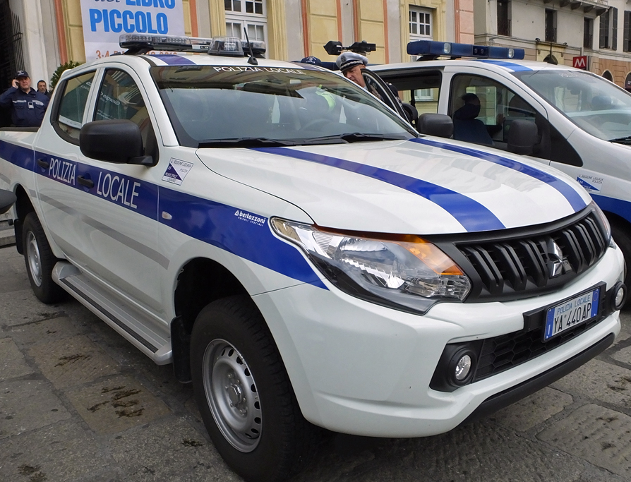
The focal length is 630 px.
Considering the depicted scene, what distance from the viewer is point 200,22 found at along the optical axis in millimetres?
12506

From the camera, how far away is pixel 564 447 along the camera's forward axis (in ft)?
8.90

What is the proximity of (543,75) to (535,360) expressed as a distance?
3.52 metres

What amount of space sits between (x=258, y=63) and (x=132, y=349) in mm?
1917

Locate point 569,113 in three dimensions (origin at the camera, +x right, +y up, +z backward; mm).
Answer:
(1890, 944, -4692)

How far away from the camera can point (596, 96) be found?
500 cm

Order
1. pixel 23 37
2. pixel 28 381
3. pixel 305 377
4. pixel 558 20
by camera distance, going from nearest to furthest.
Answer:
pixel 305 377 → pixel 28 381 → pixel 23 37 → pixel 558 20

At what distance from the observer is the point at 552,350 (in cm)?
233

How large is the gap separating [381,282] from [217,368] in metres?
0.91

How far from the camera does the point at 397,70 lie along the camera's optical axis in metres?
6.19

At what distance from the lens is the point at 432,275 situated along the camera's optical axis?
6.65 feet

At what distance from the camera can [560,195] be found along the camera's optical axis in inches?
100

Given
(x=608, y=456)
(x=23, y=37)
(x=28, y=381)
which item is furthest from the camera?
(x=23, y=37)

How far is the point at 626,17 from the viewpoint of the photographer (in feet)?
117

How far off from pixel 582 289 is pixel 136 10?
11041 mm

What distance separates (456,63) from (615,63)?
3406 cm

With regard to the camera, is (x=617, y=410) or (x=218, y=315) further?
(x=617, y=410)

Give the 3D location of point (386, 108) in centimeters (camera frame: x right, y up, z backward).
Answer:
(44, 82, -388)

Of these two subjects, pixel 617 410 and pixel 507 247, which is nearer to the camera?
pixel 507 247

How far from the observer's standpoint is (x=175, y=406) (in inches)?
124

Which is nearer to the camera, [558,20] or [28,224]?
[28,224]

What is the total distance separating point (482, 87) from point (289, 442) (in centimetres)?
398

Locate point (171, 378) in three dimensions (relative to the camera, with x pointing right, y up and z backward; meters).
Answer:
(-0.80, -0.76, -3.49)
